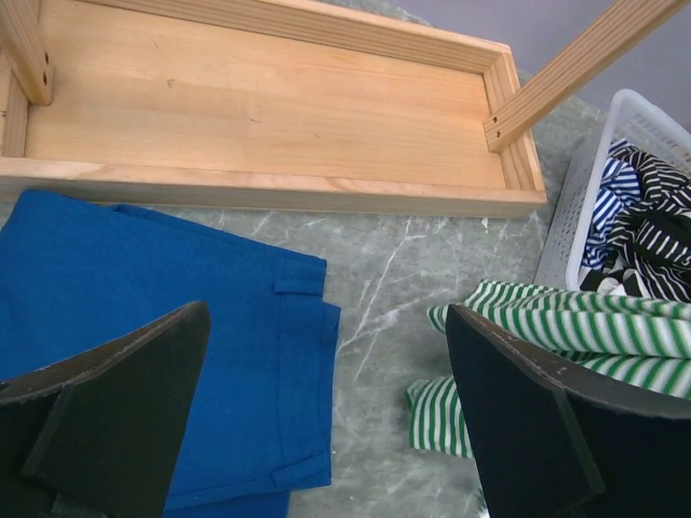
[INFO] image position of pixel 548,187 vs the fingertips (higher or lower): Higher
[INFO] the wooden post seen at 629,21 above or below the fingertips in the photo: Above
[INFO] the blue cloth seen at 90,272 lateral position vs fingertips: Left by 20.0 cm
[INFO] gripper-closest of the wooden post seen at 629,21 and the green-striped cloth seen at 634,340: The green-striped cloth
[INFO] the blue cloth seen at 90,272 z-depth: 33.7 cm
